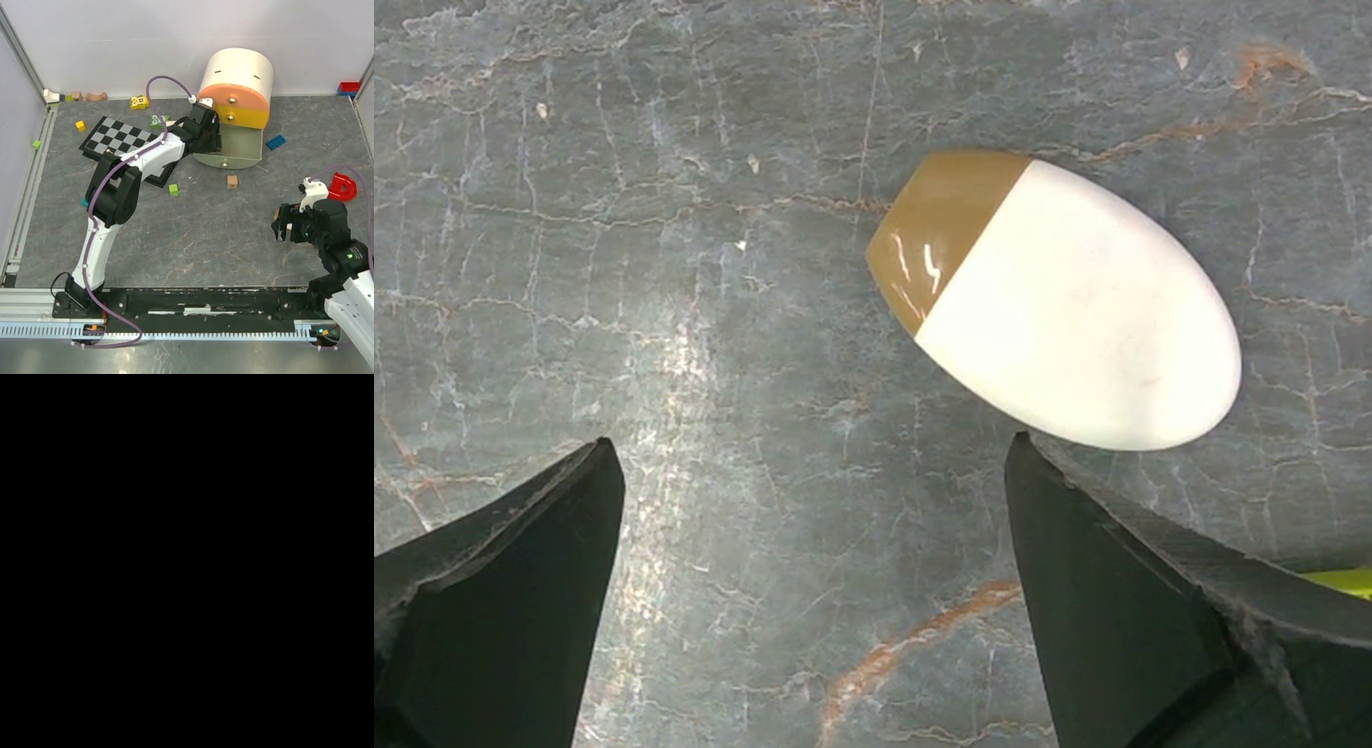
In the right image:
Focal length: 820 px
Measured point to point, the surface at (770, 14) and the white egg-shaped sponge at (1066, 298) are 124 millimeters apart.
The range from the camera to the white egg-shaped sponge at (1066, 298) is 206 millimeters.
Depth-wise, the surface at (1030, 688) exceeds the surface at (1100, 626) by 128 millimeters.
